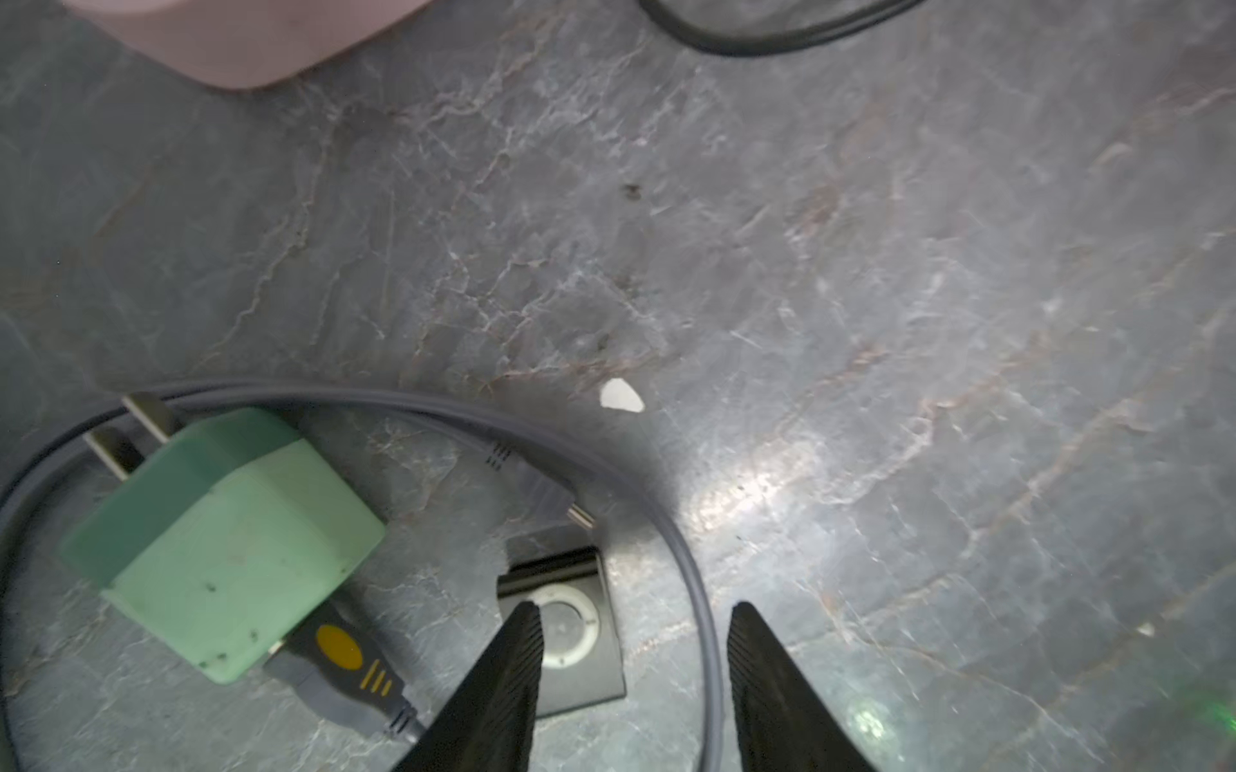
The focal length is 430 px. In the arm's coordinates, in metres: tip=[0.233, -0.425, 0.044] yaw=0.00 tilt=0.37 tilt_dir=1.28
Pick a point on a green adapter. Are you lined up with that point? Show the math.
Green adapter: at (220, 534)
Where the gripper would land: (616, 553)
Gap right in the picture ≈ -0.084 m
Gap up in the picture ≈ 0.022 m
Picture right, in the arm's axes = (cos(yaw), sin(yaw)) = (cos(0.00), sin(0.00)) = (1.000, 0.000)
Picture up, in the arm's axes = (-sin(yaw), cos(yaw)) = (0.000, 1.000)
Move = gap right · picture right + gap up · picture up = -0.084 · (1.000, 0.000) + 0.022 · (0.000, 1.000) = (-0.084, 0.022) m
Goal = tip + move = (0.233, -0.425) + (-0.084, 0.022) = (0.149, -0.403) m
Length of the move = √((-0.084)² + 0.022²) = 0.087 m
Lined up (within 0.02 m)? 0.087 ≥ 0.02, so no
